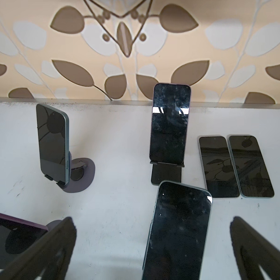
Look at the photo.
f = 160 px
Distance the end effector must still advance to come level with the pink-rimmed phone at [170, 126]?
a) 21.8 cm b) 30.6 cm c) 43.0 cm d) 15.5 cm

a)

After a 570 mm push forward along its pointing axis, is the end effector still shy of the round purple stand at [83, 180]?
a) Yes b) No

b)

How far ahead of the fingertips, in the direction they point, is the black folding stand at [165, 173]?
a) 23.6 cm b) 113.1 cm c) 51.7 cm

a)

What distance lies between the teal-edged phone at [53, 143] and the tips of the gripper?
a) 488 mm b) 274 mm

b)

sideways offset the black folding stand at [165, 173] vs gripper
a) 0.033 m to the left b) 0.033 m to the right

b)

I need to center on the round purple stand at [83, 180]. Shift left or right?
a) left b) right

a)

